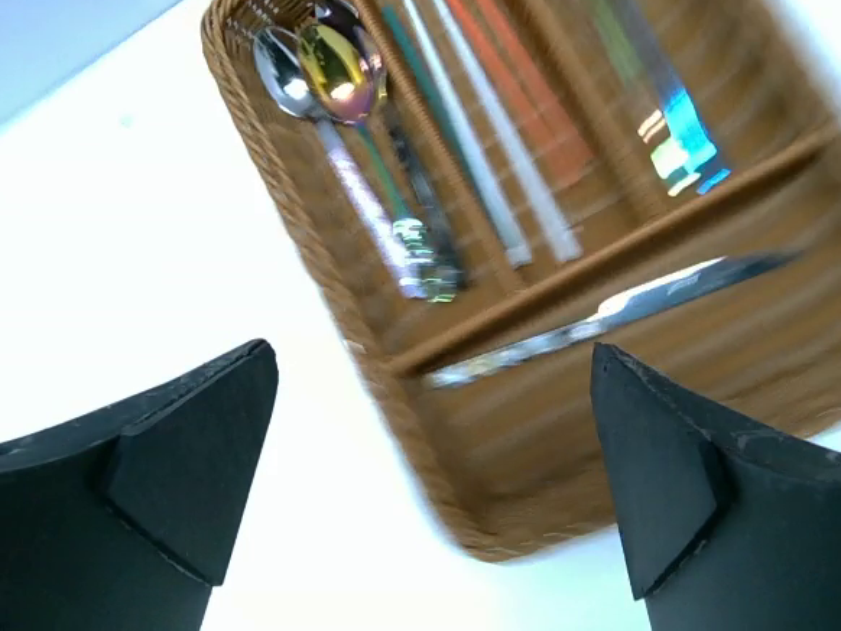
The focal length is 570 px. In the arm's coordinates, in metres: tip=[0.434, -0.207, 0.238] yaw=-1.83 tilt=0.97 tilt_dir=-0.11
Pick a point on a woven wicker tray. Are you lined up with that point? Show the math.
Woven wicker tray: at (804, 342)
Spot straight below the gripper: (522, 338)
Offset right in the picture ≈ 0.163 m
Offset up in the picture ≈ -0.003 m
Picture right, in the arm's axes = (cos(yaw), sin(yaw)) = (cos(-1.83), sin(-1.83)) = (-0.256, -0.967)
Picture up, in the arm's axes = (-sin(yaw), cos(yaw)) = (0.967, -0.256)
Move = offset right · picture right + offset up · picture up = 0.163 · (-0.256, -0.967) + (-0.003) · (0.967, -0.256) = (-0.045, -0.157) m
Target = tip + move = (0.434, -0.207) + (-0.045, -0.157) = (0.389, -0.364) m
Length of the move = √((-0.045)² + (-0.157)²) = 0.163 m
Lined up (within 0.02 m)? 0.163 ≥ 0.02, so no
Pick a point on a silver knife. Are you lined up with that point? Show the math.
Silver knife: at (698, 280)
Spot straight below the gripper: (522, 338)
Offset right in the picture ≈ 0.107 m
Offset up in the picture ≈ 0.035 m
Picture right, in the arm's axes = (cos(yaw), sin(yaw)) = (cos(-1.83), sin(-1.83)) = (-0.256, -0.967)
Picture up, in the arm's axes = (-sin(yaw), cos(yaw)) = (0.967, -0.256)
Move = offset right · picture right + offset up · picture up = 0.107 · (-0.256, -0.967) + 0.035 · (0.967, -0.256) = (0.006, -0.112) m
Target = tip + move = (0.434, -0.207) + (0.006, -0.112) = (0.440, -0.319) m
Length of the move = √(0.006² + (-0.112)²) = 0.112 m
Lined up (within 0.02 m)? 0.112 ≥ 0.02, so no
